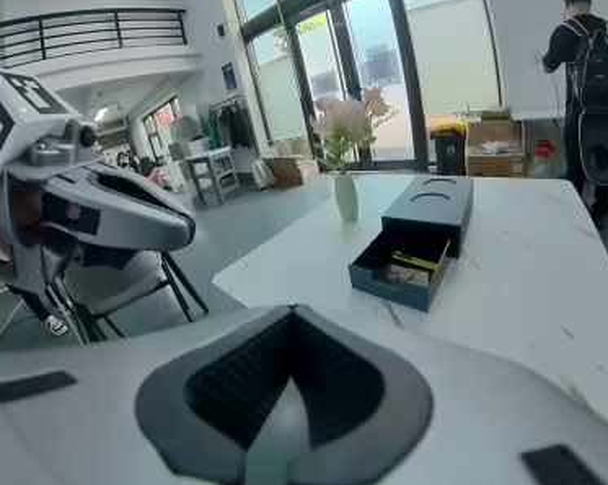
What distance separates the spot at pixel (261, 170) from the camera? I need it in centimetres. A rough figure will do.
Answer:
360 centimetres
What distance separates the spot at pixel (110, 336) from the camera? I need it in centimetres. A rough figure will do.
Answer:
148 centimetres
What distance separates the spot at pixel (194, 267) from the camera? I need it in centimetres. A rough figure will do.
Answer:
214 centimetres
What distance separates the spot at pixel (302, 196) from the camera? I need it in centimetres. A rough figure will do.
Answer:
310 centimetres
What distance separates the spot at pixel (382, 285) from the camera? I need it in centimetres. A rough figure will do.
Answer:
38 centimetres
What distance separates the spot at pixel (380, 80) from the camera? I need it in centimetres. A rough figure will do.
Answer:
260 centimetres
